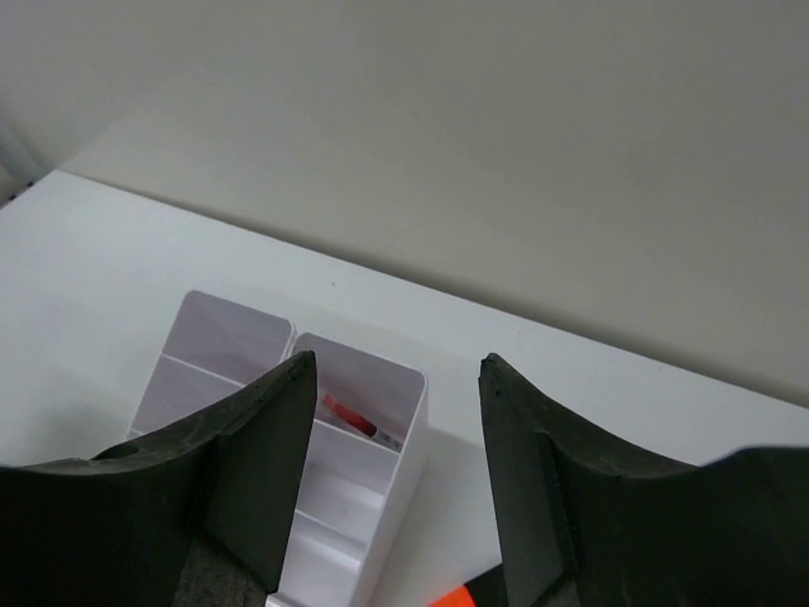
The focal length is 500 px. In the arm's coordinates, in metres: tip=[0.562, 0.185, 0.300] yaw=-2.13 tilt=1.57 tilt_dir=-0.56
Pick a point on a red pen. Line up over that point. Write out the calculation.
Red pen: at (360, 421)
Spot straight below the gripper: (426, 568)
Offset right in the image ≈ -0.046 m
Offset up in the image ≈ 0.082 m
Image right, in the arm's axes = (cos(yaw), sin(yaw)) = (cos(-2.13), sin(-2.13)) = (-0.531, -0.848)
Image up, in the arm's axes = (-sin(yaw), cos(yaw)) = (0.848, -0.531)
Move = offset right * image right + offset up * image up = -0.046 * (-0.531, -0.848) + 0.082 * (0.848, -0.531) = (0.094, -0.005) m
Goal = tip + move = (0.562, 0.185) + (0.094, -0.005) = (0.656, 0.180) m
Length of the move = sqrt(0.094^2 + (-0.005)^2) = 0.094 m
Lined up to begin with (within 0.02 m)? 0.094 >= 0.02, so no
